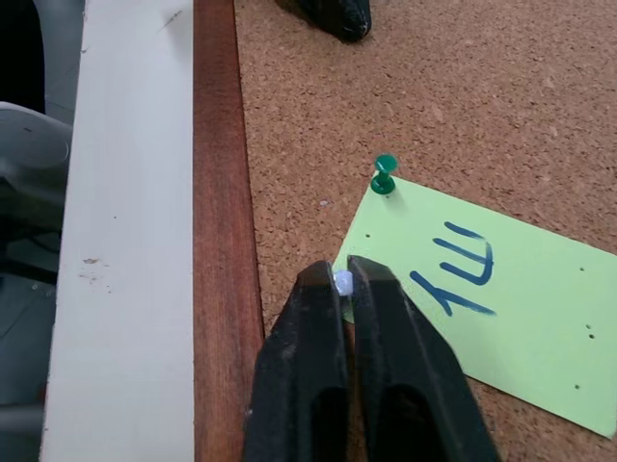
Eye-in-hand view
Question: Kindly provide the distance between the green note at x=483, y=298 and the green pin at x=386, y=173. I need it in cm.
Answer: 4.5 centimeters

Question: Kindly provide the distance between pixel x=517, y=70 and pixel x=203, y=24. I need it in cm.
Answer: 12.9 centimeters

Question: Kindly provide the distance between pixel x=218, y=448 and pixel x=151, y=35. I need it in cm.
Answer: 16.2 centimeters

